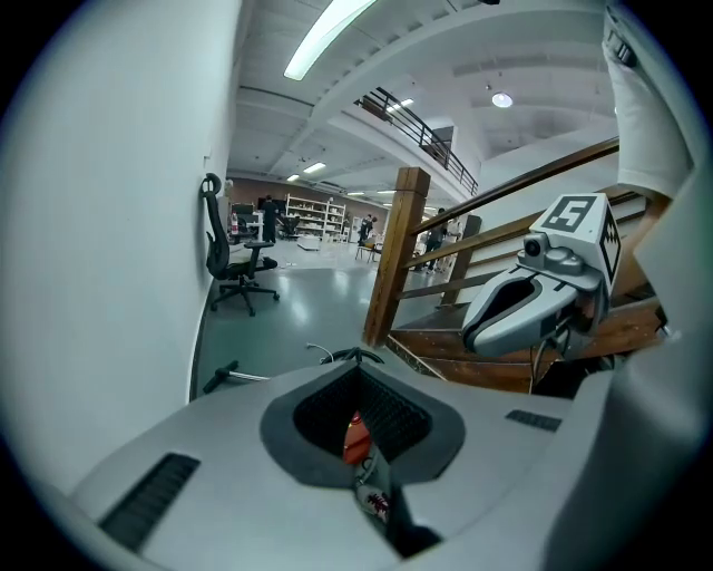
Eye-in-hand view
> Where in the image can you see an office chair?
column 241, row 268
